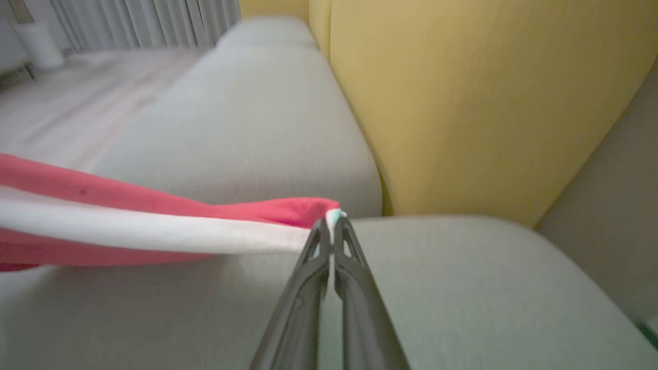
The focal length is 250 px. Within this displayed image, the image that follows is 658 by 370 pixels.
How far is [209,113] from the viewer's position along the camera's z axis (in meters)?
0.565

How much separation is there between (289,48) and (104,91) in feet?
4.988

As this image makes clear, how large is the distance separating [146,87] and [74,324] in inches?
83.80

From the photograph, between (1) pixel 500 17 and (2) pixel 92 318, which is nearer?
(2) pixel 92 318

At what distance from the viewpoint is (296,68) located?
883 millimetres

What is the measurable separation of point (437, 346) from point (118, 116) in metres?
1.868

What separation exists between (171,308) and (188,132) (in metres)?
0.396

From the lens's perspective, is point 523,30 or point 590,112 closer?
point 523,30

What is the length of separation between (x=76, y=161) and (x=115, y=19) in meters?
2.648

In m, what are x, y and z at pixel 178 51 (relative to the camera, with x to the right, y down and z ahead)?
(-1.597, -1.629, 2.615)

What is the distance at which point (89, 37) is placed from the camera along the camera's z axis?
2.621m

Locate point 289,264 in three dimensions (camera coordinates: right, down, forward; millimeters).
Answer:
(-42, 62, 266)

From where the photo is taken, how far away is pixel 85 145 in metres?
1.157

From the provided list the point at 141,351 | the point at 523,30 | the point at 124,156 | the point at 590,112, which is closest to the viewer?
the point at 141,351

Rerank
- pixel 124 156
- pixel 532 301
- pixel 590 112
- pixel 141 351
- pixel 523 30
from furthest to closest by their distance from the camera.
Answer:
pixel 124 156 → pixel 590 112 → pixel 523 30 → pixel 532 301 → pixel 141 351

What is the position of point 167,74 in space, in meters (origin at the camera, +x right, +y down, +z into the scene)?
(-1.303, -1.058, 2.003)

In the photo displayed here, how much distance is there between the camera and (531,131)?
1.145ft

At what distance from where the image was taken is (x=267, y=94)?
66.2 centimetres

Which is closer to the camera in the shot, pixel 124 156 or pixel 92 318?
pixel 92 318

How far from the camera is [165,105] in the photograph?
61.6cm

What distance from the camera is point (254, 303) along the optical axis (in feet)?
0.744

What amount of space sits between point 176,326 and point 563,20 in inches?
19.61

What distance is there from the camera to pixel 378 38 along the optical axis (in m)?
0.557
